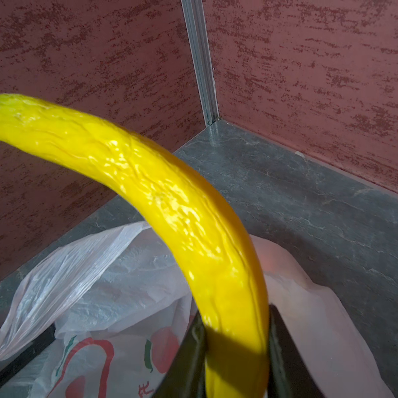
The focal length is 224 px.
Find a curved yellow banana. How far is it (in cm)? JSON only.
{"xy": [159, 193], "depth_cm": 8.2}
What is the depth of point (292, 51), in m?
0.431
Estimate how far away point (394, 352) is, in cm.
29.0
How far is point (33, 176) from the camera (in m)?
0.424
